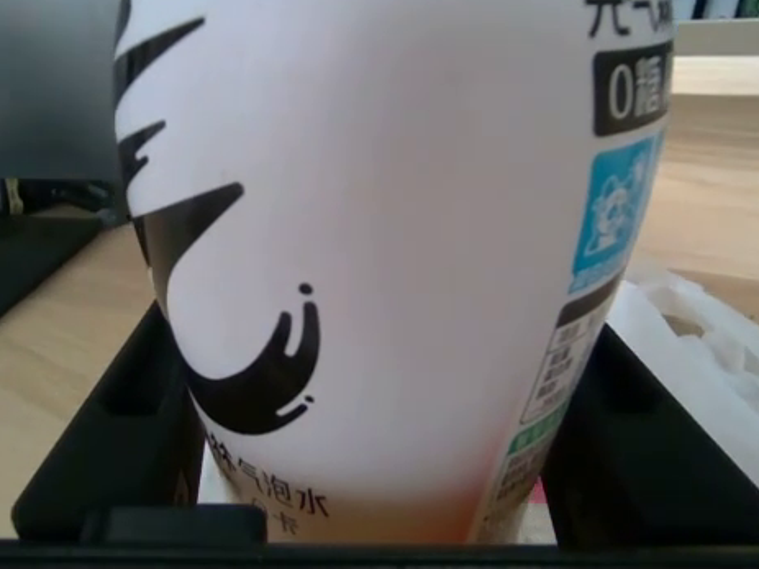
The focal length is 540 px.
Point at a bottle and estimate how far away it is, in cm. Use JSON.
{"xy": [392, 132], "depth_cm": 5.2}
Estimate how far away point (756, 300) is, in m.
0.396
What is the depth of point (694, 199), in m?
0.389
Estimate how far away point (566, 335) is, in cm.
6.7
